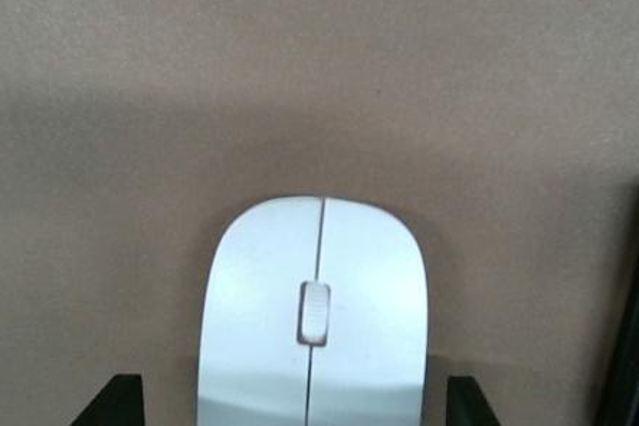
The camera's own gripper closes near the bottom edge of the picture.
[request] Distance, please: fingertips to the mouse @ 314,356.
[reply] 4.1 centimeters
